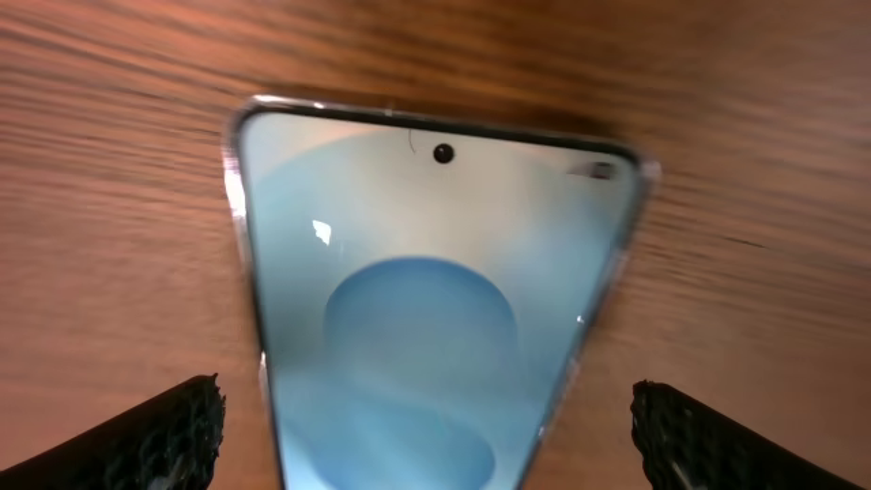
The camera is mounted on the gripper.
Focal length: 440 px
So how far away from us is the phone at pixel (433, 229) in this picture?
A: 5.0 cm B: 8.5 cm
Answer: B
What is the up/down distance the TCP must travel in the tool frame to align with the phone at pixel (433, 229)?
A: 3.8 cm up B: 3.8 cm down
Answer: A
